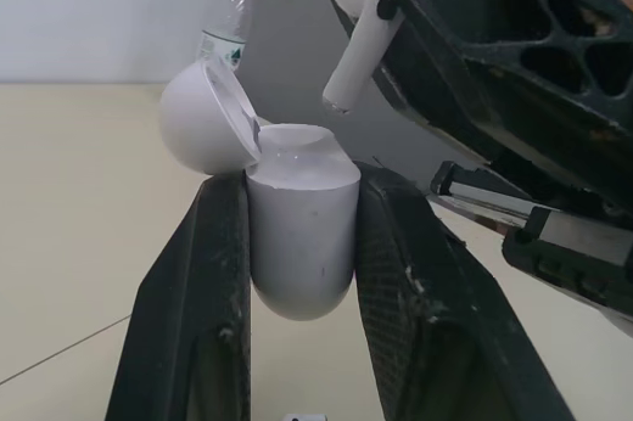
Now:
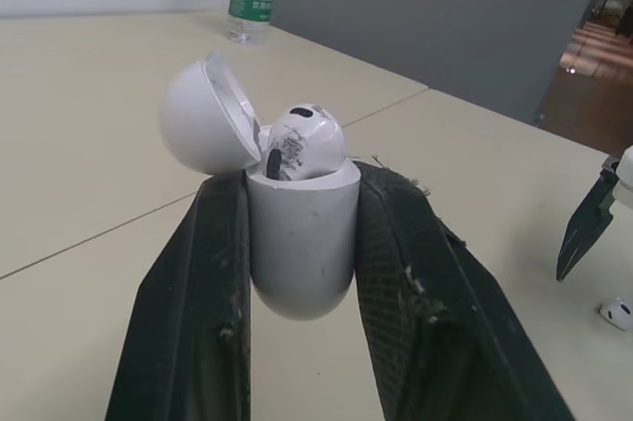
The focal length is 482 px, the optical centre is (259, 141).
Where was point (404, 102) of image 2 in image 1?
hidden
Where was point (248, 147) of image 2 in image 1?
moved
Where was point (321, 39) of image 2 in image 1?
[281, 120]
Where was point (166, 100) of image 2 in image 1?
moved
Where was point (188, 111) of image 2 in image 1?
moved
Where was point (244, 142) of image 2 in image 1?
moved
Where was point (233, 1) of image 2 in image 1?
hidden
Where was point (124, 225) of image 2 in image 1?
[42, 358]
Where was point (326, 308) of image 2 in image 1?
on the gripper
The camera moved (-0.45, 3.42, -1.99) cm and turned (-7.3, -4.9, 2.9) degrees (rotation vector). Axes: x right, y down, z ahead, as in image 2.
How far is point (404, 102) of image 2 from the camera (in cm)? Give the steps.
Same point in image 1: hidden, so can't triangulate
Depth by eye ≈ 61.8 cm
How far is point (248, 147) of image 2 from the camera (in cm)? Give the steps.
Same point in image 1: it moved, so can't triangulate
Depth by eye ≈ 8.1 cm
